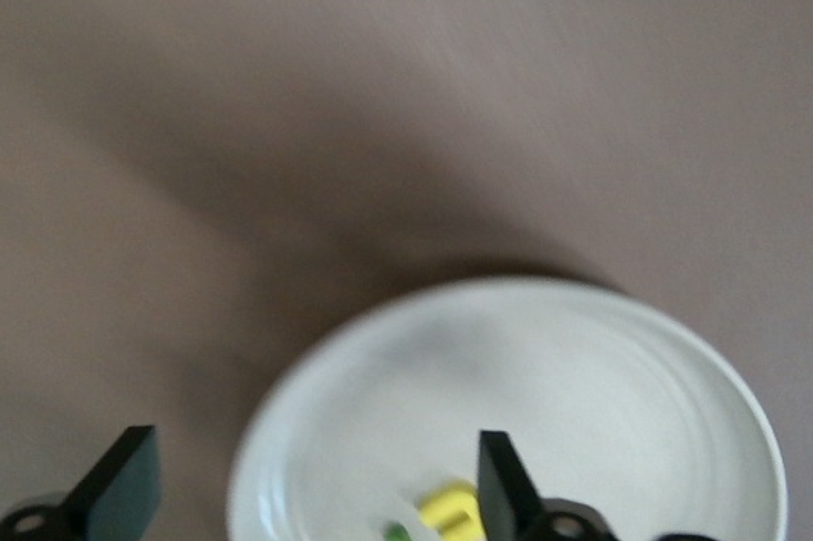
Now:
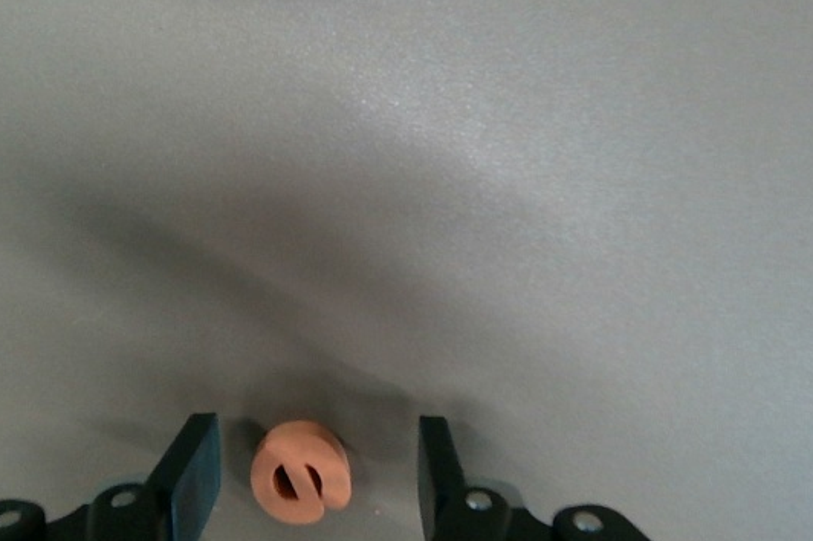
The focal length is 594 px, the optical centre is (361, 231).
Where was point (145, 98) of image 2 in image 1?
out of view
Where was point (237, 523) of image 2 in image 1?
out of view
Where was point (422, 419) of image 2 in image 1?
on the gripper
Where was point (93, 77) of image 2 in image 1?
out of view
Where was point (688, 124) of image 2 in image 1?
out of view
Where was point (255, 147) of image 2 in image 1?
out of view
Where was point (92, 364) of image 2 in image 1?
out of view
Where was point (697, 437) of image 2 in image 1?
out of view
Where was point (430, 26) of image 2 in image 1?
out of view
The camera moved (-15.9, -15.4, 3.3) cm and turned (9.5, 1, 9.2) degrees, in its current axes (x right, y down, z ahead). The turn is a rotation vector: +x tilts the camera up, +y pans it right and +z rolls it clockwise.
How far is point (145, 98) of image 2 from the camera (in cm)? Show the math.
Same point in image 1: out of view, so can't triangulate
Depth by eye: about 15.3 cm
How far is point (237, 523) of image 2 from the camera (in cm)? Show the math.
Same point in image 1: out of view, so can't triangulate
Depth by eye: about 16.5 cm
